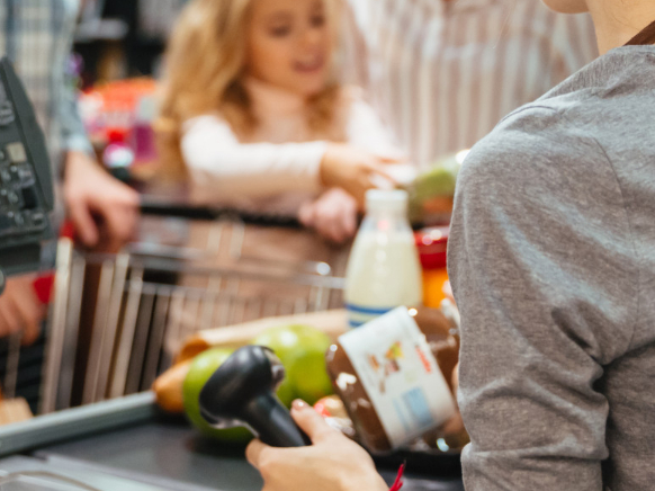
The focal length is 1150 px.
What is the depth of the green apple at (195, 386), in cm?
123.8
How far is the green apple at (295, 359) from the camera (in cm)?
122.9
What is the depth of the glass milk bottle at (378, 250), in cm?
130.8
